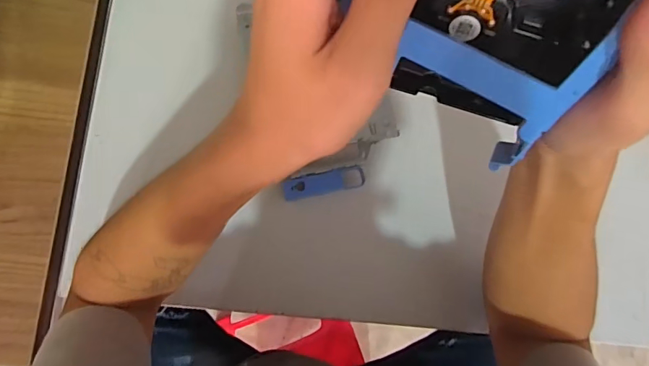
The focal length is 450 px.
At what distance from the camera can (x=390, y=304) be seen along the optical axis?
1.486ft

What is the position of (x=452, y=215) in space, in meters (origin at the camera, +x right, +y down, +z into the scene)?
(0.132, 0.034, 0.465)

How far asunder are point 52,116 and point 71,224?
0.105 m

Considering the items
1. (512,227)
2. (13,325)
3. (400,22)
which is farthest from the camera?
(13,325)

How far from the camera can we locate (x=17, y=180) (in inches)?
16.66

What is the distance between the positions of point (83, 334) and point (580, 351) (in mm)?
357

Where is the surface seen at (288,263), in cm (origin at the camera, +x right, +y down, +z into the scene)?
(-3.5, 7.8, 43.3)

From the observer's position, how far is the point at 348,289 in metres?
0.444

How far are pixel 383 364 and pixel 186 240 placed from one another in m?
0.475

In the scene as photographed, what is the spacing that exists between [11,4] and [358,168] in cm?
37.6

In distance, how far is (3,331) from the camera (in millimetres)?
402

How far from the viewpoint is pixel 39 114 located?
43.1 centimetres

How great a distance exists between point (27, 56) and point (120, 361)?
1.056ft

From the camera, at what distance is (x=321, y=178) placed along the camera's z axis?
442 mm

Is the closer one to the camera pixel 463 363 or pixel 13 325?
pixel 13 325

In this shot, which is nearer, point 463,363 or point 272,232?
point 272,232

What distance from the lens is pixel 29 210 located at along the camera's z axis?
16.59 inches

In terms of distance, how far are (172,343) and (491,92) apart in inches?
21.92

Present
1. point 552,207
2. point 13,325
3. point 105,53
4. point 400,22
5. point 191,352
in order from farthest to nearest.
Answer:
point 191,352 → point 105,53 → point 13,325 → point 552,207 → point 400,22

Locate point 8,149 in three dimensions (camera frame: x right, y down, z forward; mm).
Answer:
(-300, -32, 425)

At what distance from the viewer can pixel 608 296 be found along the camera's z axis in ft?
1.606

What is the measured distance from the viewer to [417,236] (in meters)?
0.466

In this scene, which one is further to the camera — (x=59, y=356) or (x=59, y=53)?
(x=59, y=53)
